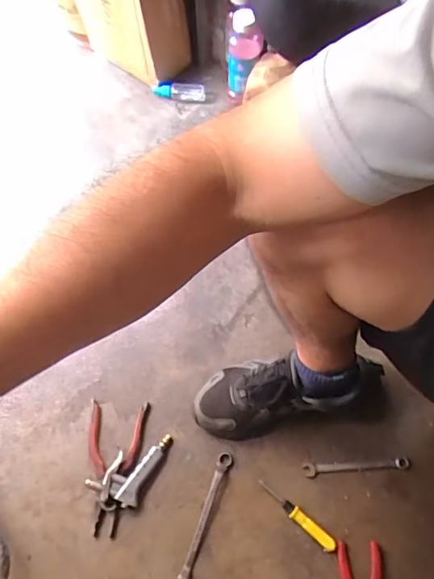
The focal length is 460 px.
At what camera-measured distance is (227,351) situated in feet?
2.58

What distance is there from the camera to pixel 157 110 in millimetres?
1048

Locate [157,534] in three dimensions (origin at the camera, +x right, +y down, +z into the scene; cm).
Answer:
(-8.6, 35.6, 67.0)

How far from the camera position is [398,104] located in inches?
8.96

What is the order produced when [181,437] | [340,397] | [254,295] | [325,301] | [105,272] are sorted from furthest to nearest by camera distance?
[254,295], [181,437], [340,397], [325,301], [105,272]

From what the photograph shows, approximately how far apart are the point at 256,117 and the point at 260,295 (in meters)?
0.58

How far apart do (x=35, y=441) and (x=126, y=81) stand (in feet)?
2.77

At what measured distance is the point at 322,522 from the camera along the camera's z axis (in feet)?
2.22

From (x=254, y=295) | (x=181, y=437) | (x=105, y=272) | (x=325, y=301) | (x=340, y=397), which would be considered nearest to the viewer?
(x=105, y=272)

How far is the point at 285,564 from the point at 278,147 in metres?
0.62

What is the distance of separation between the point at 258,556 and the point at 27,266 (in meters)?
0.58

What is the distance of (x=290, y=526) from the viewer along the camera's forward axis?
0.67 m

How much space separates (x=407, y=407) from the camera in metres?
0.76

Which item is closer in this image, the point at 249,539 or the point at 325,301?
the point at 325,301

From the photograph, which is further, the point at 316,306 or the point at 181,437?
the point at 181,437

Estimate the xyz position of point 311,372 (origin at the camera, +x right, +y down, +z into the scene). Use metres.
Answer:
(0.126, 0.111, 0.613)

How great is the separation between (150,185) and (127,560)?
600mm

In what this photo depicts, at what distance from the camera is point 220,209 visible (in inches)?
11.35

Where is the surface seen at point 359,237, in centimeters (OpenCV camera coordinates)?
(9.5, -3.5, 30.8)

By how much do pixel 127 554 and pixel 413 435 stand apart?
0.47 metres

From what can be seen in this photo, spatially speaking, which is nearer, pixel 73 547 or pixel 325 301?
pixel 325 301

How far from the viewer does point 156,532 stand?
671 mm

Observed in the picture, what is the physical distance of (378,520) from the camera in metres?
0.68
